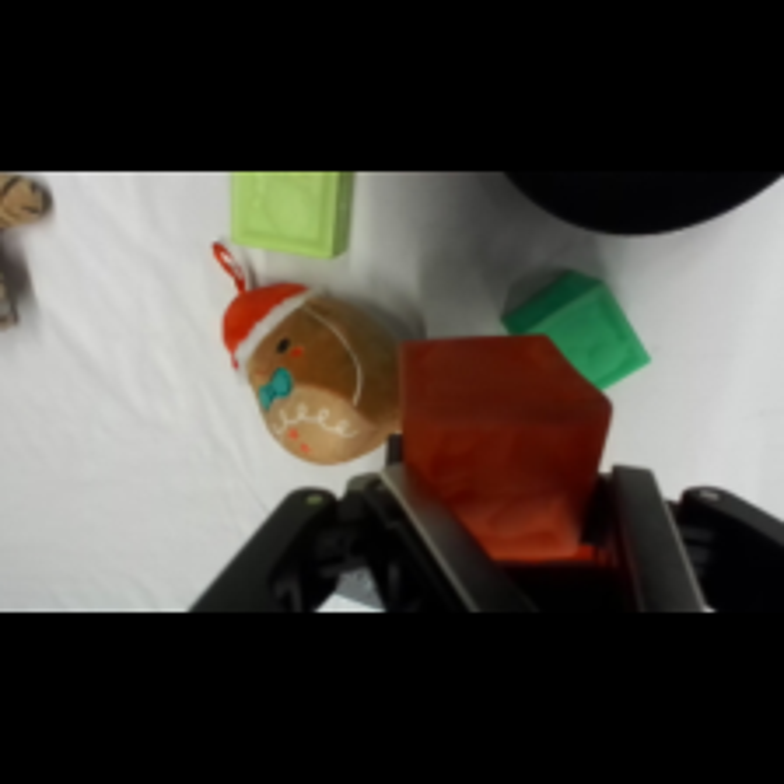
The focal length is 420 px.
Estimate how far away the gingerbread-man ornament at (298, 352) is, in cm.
24.3
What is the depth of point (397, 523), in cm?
9.5
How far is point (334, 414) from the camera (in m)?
0.219
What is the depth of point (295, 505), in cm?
10.2
